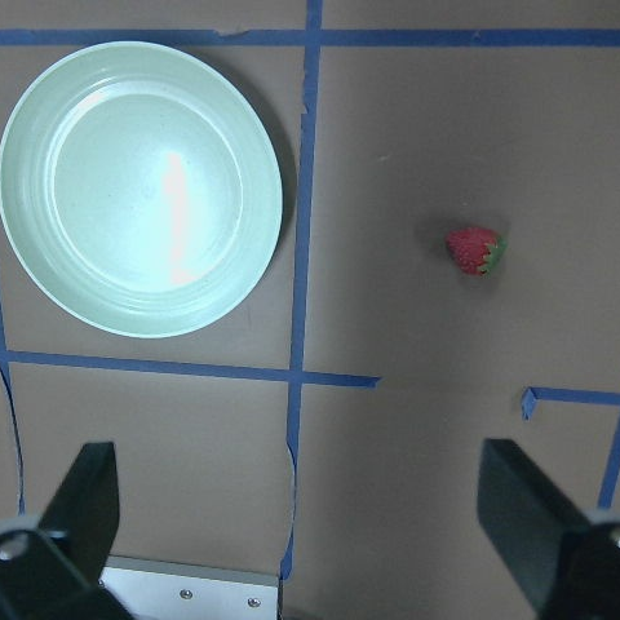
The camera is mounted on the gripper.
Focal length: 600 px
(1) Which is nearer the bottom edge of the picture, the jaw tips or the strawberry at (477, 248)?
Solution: the jaw tips
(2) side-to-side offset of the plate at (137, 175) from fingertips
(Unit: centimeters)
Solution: left 9.7 cm
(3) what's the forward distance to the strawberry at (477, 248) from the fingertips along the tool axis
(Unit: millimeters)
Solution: roughly 236 mm
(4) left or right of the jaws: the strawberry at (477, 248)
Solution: right
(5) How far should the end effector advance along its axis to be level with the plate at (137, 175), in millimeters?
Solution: roughly 275 mm
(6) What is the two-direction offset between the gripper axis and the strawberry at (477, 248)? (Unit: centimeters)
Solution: right 12.5 cm, then up 2.9 cm
